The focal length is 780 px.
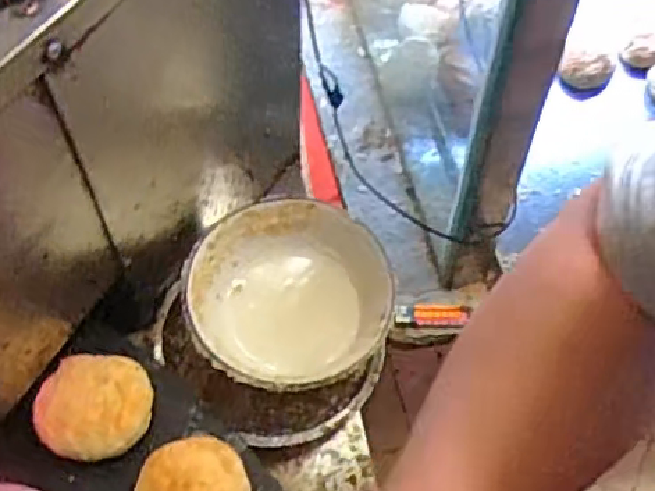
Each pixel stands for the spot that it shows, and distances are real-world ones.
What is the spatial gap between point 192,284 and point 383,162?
0.465 meters

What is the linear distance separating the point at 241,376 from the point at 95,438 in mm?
103

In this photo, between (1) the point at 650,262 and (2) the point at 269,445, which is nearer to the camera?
(1) the point at 650,262

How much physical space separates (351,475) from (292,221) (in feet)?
0.641

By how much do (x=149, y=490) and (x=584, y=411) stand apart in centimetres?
27.4

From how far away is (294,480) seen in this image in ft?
1.851

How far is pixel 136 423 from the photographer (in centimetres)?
52.3

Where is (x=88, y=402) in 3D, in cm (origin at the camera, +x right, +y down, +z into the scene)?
(-15.6, 10.3, 51.3)

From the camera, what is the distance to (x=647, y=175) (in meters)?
0.326

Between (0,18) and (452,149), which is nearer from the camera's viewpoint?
(0,18)

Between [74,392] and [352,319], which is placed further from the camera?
[352,319]

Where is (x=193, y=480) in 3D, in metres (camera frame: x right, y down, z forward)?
(-0.083, 0.146, 0.489)

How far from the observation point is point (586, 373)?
354 mm

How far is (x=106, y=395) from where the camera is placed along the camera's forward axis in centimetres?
51.8

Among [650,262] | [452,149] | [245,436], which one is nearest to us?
[650,262]

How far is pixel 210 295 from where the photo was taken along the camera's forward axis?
0.589 metres

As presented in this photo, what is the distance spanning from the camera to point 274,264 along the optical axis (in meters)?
0.613

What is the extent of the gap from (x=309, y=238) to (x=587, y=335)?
307mm

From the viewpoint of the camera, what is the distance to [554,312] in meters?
0.349

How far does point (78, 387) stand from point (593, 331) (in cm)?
33.2

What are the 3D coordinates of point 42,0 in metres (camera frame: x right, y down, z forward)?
(-0.125, -0.107, 0.342)

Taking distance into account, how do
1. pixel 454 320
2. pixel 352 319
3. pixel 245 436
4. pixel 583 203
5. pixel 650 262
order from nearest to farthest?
pixel 650 262 < pixel 583 203 < pixel 245 436 < pixel 352 319 < pixel 454 320

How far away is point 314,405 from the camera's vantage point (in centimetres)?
59.2
